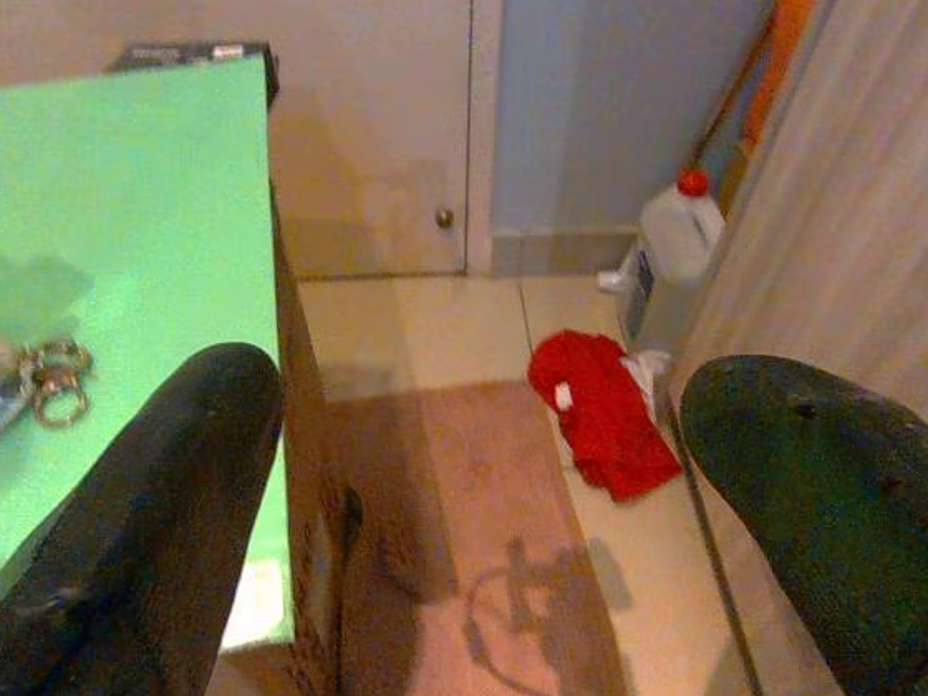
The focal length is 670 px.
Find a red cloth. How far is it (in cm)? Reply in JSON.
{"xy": [623, 456], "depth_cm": 89.6}
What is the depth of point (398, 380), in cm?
102.5
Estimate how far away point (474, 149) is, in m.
0.977
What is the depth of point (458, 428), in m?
0.967
